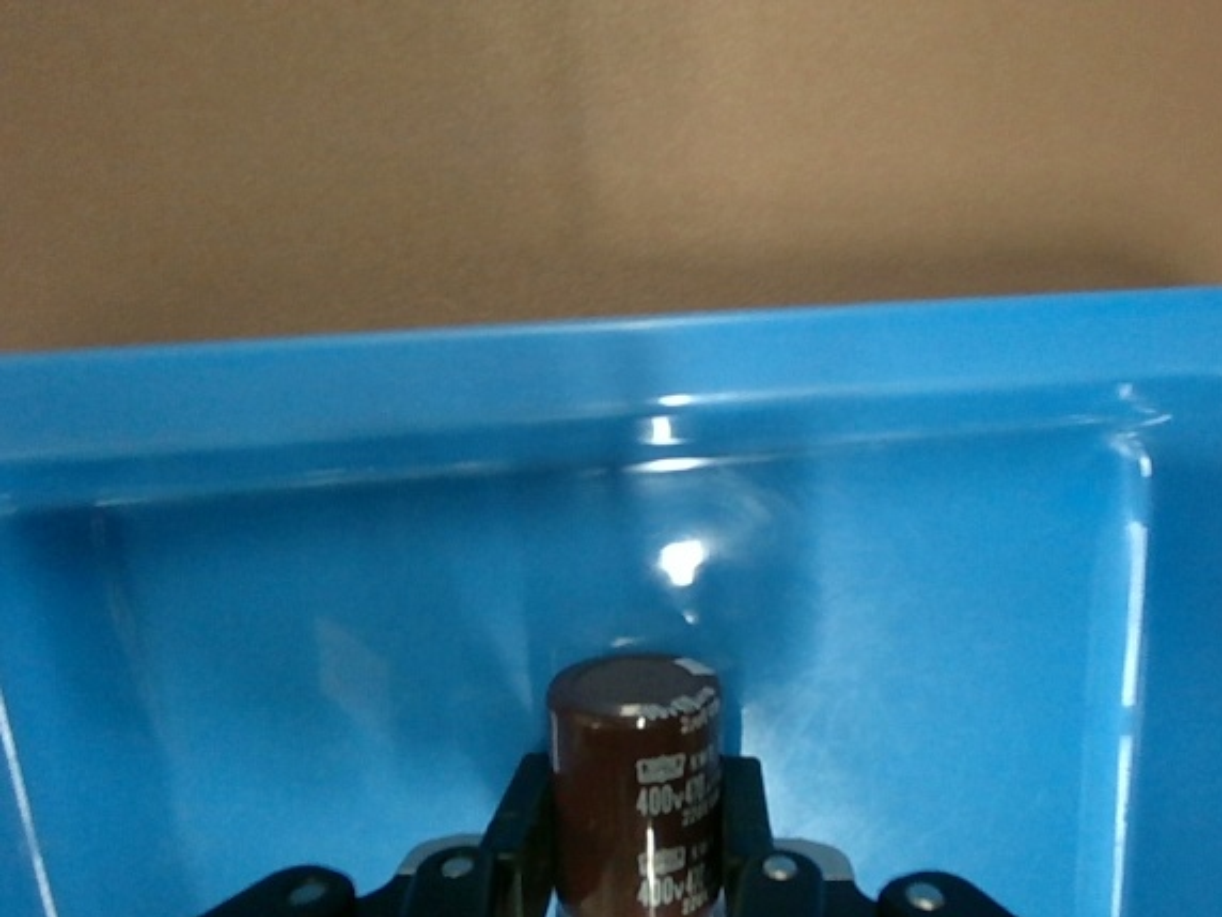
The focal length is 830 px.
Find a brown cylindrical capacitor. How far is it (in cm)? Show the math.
Pixel: (635, 781)
Endpoints: (557, 815), (719, 811)
Size in the image = √((719 − 557)² + (815 − 811)²) = 162 px
True size ≈ 2.7 cm
Depth = focal length × true size / size in the image = 830 × 2.7 / 162 = 13.8 cm
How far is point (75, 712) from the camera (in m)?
0.14
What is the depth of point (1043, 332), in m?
0.12
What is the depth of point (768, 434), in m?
0.15
